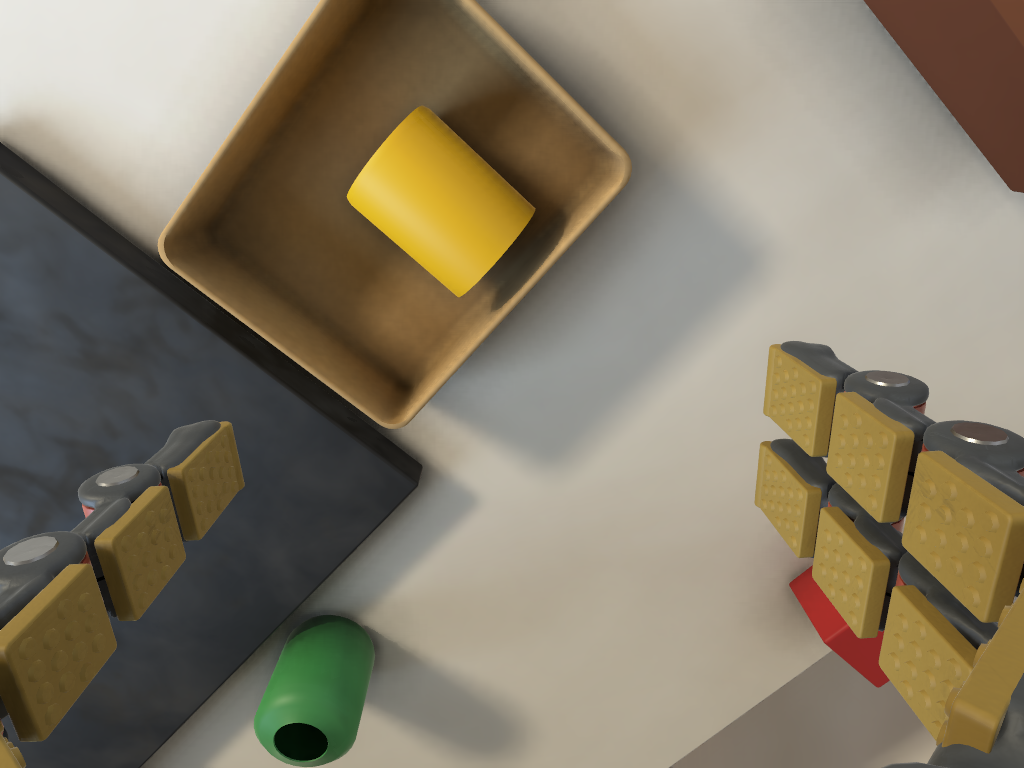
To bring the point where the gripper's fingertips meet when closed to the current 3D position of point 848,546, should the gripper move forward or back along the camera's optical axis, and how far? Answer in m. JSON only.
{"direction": "back", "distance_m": 0.039}

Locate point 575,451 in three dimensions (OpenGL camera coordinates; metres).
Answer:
(0.035, -0.038, -0.366)

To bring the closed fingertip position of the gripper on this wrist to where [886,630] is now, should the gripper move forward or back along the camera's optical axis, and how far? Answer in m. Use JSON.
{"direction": "back", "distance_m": 0.051}

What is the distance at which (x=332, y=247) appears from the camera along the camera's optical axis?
32.0cm

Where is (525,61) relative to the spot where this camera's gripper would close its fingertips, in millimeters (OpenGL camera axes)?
(8, 136, -80)

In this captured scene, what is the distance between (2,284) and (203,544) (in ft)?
0.525

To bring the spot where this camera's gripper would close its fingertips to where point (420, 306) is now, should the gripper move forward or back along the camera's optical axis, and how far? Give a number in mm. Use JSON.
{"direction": "forward", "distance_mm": 163}

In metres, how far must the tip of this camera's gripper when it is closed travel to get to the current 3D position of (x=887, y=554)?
0.088

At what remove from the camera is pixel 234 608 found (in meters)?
0.377

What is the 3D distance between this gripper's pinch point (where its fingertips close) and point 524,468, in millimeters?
205

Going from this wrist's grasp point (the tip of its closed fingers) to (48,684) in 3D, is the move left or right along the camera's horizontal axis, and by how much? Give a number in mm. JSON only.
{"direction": "left", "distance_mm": 66}

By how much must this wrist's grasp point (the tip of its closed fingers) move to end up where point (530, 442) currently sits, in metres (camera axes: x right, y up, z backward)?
(0.013, -0.018, -0.196)

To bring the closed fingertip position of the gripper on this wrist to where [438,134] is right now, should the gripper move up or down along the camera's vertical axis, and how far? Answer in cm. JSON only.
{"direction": "up", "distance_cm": 11.4}

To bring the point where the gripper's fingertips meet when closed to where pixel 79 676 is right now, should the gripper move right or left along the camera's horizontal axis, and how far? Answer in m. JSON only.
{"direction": "left", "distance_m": 0.066}

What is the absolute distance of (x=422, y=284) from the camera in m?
0.327

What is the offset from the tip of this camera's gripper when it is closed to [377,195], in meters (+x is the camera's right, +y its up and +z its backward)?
(-0.051, 0.089, -0.095)

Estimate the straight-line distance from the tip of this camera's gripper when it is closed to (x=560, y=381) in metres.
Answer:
0.185

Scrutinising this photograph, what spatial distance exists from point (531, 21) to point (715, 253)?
137mm

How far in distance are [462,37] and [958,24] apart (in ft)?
0.612

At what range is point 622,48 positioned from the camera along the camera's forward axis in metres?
0.292
